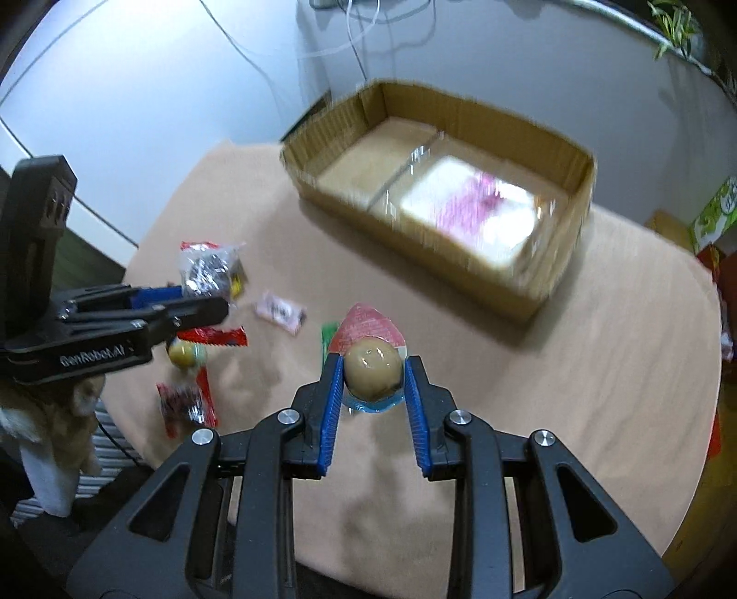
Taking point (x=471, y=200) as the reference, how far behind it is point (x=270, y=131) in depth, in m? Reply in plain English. Depth-wise, point (x=270, y=131) exceeds point (x=471, y=200) by 0.330 meters.
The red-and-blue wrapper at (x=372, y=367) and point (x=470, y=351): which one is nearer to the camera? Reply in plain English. In the comparison between the red-and-blue wrapper at (x=372, y=367) and point (x=470, y=351), the closer to the camera is the red-and-blue wrapper at (x=372, y=367).
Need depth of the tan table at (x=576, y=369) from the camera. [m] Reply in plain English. In camera coordinates, the tan table at (x=576, y=369) has a depth of 0.176 meters.
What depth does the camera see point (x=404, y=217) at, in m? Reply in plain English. The distance from the camera to point (x=404, y=217) is 0.216 meters.
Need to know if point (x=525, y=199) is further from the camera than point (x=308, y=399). yes
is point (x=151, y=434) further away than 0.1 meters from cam yes
